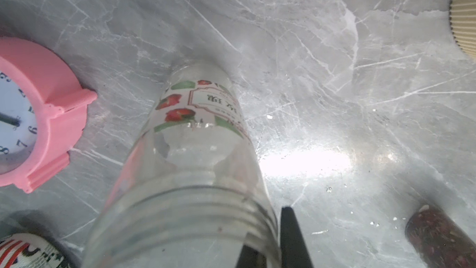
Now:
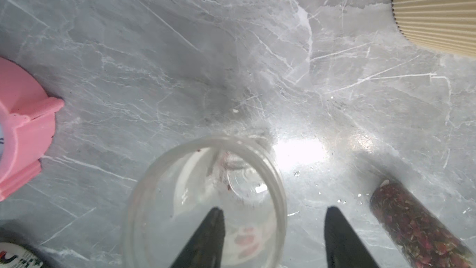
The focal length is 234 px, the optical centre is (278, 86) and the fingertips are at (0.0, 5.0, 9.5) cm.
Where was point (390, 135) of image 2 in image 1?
[435, 156]
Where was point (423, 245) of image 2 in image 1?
out of view
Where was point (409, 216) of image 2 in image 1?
[456, 250]
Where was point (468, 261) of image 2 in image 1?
out of view
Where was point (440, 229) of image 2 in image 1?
out of view
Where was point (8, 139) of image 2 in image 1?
[41, 130]
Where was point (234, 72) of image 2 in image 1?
[271, 75]
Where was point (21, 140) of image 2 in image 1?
[53, 132]
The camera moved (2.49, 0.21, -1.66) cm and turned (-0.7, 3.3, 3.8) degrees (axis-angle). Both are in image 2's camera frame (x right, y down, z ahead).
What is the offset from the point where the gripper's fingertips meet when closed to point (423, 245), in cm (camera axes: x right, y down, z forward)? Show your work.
In image 1: out of view, so can't triangulate
Estimated depth: about 22.5 cm
Right of the camera: about 14.0 cm
Down from the camera: about 14.3 cm
From the fingertips = (right, down, depth) - fingertips = (14.0, 14.3, 22.5) - (0.0, 5.0, 9.5) = (14.0, 9.3, 13.0) cm
If I closed now, would that point be between the fingertips? no
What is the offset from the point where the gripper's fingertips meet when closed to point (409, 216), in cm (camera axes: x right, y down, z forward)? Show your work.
In image 1: (456, 250)
Lens distortion: small
With the camera's turn undone = (456, 250) rotated by (0.7, -3.3, -3.8) degrees = (444, 228)
Shift in x = 444 - 409 = 35 px
Pixels from centre = 444 - 278 = 166 px
Depth = (focal length * move right - pixels from centre * move ahead) / shift = (234 * 2.49 - 166 * (-1.66)) / 35 = (582.66 - (-275.56)) / 35 = 858.22 / 35 = 24.5 cm
Right of the camera: about 13.7 cm
Down from the camera: about 12.7 cm
From the fingertips = (right, down, depth) - fingertips = (13.7, 12.7, 24.5) - (0.0, 5.0, 9.5) = (13.7, 7.7, 15.0) cm
If I closed now, would that point be between the fingertips? no
